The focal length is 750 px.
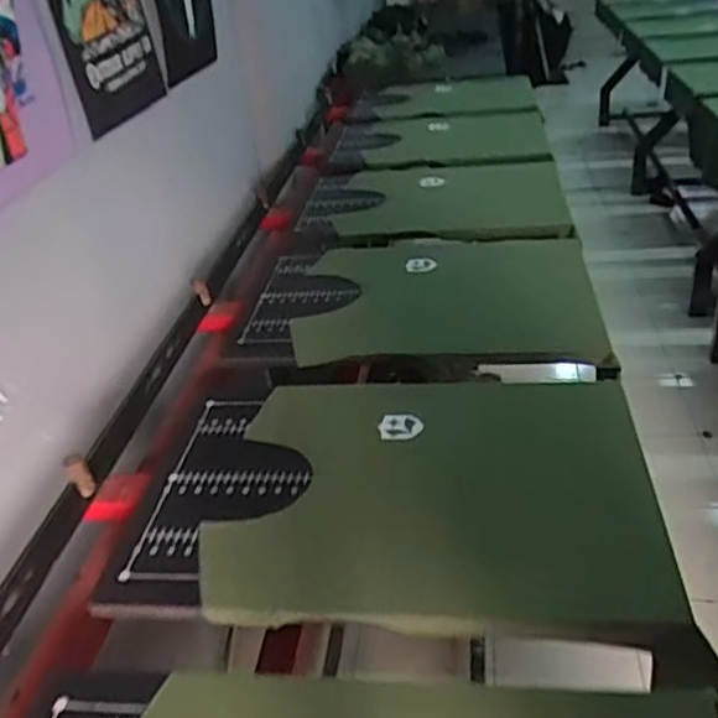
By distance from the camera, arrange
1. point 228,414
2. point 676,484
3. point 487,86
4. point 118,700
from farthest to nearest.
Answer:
point 487,86 > point 676,484 > point 228,414 > point 118,700

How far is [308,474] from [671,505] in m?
1.260

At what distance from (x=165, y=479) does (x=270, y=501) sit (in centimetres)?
15.7

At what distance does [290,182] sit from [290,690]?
1.542 metres

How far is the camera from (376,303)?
1297 millimetres

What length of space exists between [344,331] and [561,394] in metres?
0.401

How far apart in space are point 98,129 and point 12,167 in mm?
237

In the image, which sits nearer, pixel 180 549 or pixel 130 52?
pixel 180 549

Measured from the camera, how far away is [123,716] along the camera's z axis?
661 millimetres

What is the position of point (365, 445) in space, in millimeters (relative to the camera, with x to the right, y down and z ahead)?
(9, 109, 953)

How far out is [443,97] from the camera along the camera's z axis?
2217mm

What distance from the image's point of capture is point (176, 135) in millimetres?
1362

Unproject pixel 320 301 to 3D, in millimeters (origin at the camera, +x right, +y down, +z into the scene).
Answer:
(-65, -96, 1253)

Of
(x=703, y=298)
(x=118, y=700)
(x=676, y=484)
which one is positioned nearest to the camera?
(x=118, y=700)

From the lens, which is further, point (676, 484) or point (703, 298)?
point (703, 298)

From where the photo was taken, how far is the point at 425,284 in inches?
52.55

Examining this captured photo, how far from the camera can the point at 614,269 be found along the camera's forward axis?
2574 millimetres

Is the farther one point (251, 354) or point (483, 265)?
point (483, 265)

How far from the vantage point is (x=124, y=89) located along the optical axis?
1.179 m

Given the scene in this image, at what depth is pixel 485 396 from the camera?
96.8 cm

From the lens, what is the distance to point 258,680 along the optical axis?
2.217ft

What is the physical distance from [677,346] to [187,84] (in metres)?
1.659

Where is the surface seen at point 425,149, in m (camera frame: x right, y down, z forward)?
(0.180, -0.569, 2.045)
